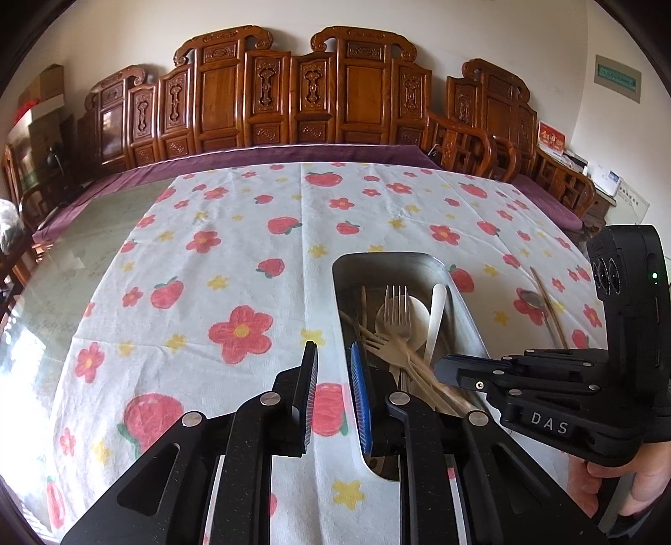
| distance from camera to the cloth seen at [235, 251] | 13.3 in. |
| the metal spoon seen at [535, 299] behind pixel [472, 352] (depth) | 4.0 in. |
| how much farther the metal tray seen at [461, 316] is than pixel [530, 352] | 3.1 in. |
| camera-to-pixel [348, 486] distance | 6.1 in. |
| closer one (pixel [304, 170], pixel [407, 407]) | Pixel [407, 407]. |
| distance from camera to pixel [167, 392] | 7.6 in. |
